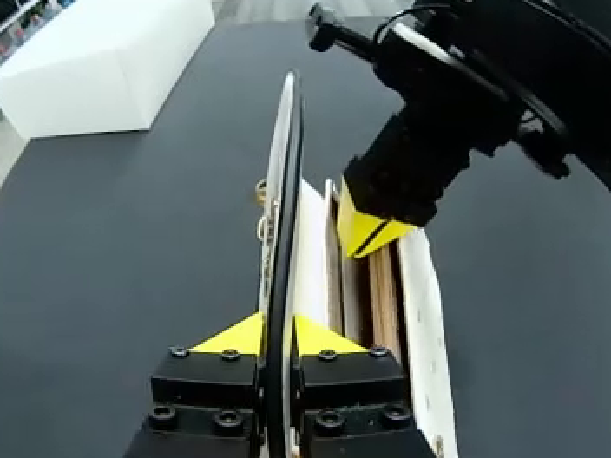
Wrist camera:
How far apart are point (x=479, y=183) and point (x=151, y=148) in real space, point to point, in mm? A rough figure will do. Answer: 438 mm
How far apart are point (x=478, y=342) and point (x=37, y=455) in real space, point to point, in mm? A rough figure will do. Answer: 435 mm
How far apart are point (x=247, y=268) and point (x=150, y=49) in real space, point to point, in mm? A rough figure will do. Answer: 368 mm
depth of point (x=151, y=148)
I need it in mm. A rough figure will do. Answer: 479 mm
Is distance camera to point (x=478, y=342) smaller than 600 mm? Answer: yes
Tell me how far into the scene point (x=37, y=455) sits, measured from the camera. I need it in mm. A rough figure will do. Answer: 238 mm
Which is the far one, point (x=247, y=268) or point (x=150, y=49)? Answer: point (x=150, y=49)
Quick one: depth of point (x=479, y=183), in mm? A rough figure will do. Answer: 403 mm
